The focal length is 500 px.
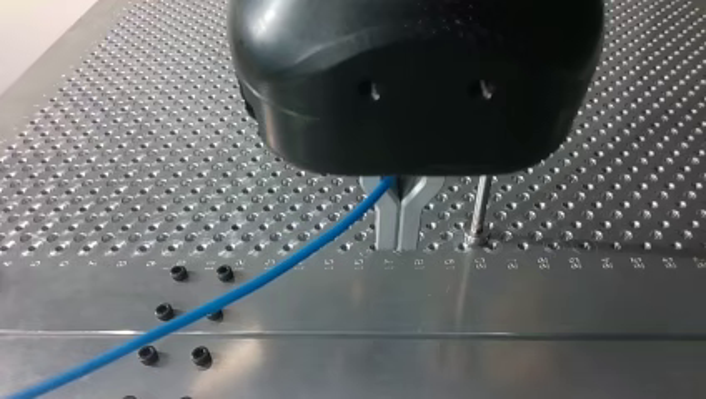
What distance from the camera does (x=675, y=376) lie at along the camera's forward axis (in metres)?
0.27

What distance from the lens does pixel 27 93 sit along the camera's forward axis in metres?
0.52

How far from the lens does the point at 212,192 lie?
1.293 feet

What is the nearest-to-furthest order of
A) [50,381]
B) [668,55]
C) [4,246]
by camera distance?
1. [50,381]
2. [4,246]
3. [668,55]

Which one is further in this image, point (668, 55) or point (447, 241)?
point (668, 55)

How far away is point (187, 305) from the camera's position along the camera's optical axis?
0.32 m

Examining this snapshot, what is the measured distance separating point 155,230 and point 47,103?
9.47 inches

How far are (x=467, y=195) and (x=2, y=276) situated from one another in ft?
1.07

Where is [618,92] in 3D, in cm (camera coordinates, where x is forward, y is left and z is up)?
(47.6, -24.4, 11.6)

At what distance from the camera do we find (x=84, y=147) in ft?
1.46

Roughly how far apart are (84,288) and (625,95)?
47.7 centimetres

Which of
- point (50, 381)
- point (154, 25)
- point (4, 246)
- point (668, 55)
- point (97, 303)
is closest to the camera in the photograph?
point (50, 381)

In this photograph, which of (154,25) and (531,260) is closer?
(531,260)

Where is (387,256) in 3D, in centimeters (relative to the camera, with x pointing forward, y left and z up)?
(33.9, -1.9, -2.8)

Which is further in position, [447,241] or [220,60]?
[220,60]

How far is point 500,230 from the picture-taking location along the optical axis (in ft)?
1.16

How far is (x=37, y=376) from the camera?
0.28 metres

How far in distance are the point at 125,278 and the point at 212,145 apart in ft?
0.49

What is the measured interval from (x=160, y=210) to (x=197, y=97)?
16.1 centimetres

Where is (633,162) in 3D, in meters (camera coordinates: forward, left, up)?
(0.401, -0.217, 0.042)

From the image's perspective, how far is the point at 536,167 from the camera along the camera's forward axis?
0.40 meters

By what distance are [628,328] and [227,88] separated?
0.41m

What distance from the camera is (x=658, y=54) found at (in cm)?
52.7
